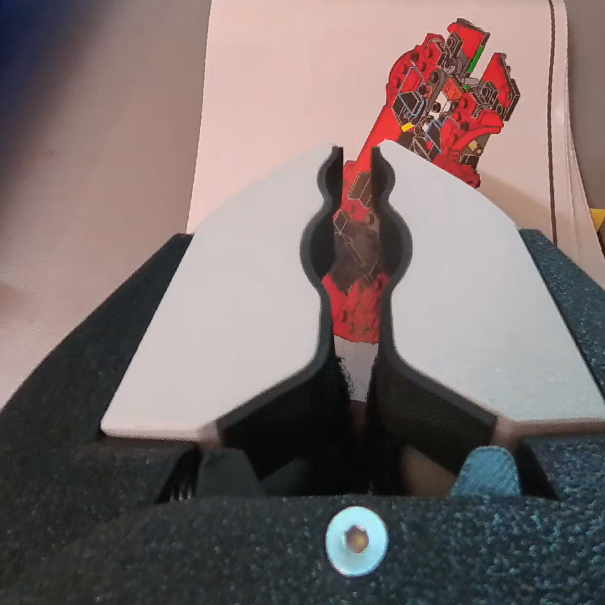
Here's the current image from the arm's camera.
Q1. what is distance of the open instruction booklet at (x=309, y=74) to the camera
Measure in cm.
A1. 16.5

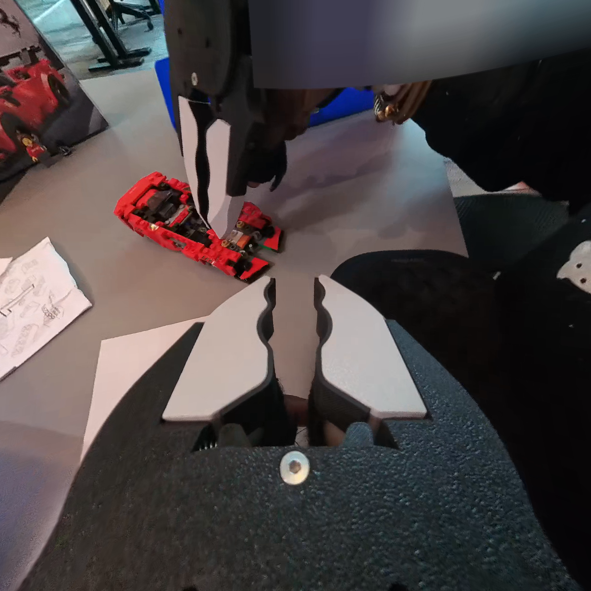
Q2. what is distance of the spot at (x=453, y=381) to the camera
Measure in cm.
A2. 7.1

